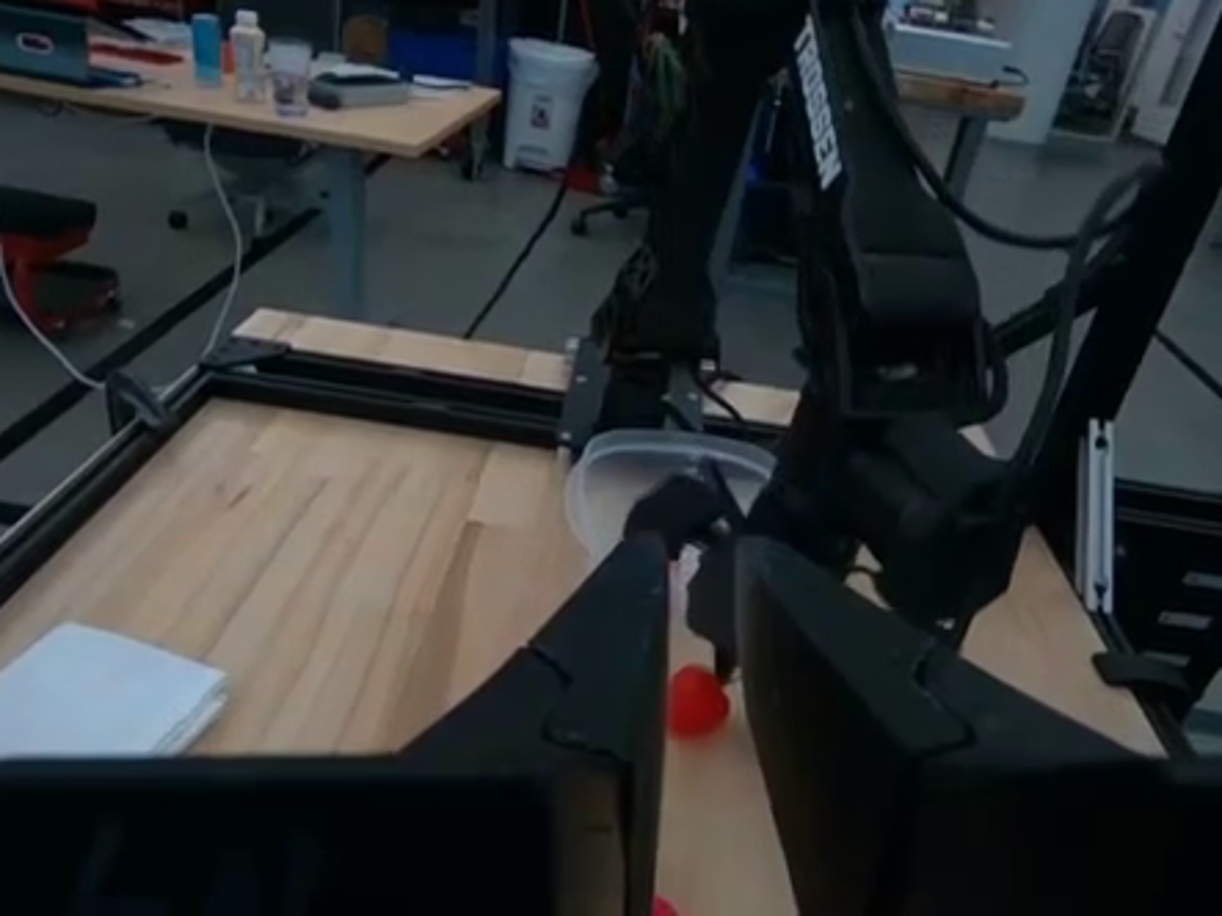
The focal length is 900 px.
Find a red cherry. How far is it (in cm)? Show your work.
Position in the image: (696, 691)
Opposite edges: (699, 666), (699, 735)
Span in the image = 735 - 666 = 69 px
Physical span: about 3.9 cm
Depth = focal length * physical span / span in the image = 900 * 3.9 / 69 = 50.9 cm
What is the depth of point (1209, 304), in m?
4.09
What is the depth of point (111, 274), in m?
2.63
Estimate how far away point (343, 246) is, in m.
2.55
